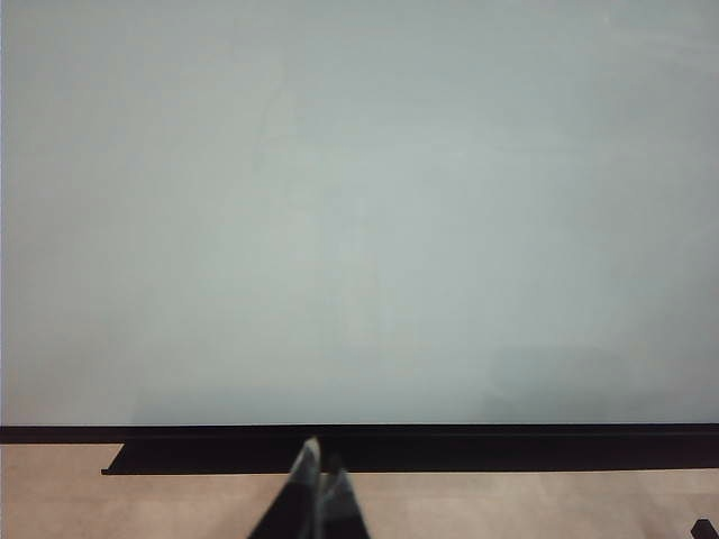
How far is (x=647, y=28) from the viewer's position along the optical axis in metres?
0.470

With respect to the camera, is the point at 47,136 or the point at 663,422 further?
the point at 663,422

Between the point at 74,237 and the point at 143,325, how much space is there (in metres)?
0.114

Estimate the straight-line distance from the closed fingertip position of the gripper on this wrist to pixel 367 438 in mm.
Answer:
515

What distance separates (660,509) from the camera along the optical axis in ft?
1.683

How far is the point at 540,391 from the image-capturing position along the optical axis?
0.619 m

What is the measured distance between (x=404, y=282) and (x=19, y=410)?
0.475 m

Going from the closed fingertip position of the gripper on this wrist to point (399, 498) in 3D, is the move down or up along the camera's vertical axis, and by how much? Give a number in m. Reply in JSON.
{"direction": "down", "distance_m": 0.192}

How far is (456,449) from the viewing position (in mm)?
576

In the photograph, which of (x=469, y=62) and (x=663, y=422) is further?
(x=663, y=422)

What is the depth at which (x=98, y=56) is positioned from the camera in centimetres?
45.9

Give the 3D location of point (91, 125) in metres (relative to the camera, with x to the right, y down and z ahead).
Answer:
(-0.260, -0.137, 0.481)

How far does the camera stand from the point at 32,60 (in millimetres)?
458

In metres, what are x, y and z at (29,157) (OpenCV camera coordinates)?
(-0.325, -0.108, 0.490)

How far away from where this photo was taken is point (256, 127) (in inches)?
19.14

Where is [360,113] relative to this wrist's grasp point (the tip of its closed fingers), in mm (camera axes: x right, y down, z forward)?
(1, -187, 390)

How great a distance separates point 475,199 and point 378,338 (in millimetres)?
189

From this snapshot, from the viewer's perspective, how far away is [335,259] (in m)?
0.540

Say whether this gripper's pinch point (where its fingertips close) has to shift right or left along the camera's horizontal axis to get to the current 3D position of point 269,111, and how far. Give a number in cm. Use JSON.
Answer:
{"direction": "left", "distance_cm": 8.5}

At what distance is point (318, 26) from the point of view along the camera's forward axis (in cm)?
45.6

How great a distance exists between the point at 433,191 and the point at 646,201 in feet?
0.735

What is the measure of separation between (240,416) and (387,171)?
34.0 centimetres

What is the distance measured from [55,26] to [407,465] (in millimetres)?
542

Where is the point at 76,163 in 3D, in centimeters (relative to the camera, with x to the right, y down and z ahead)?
(-28.1, -10.4, 49.3)
